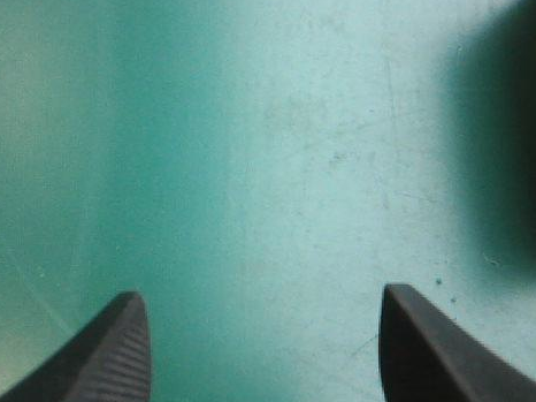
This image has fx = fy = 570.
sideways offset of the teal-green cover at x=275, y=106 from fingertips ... right by 0.009m
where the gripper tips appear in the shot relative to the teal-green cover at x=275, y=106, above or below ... below
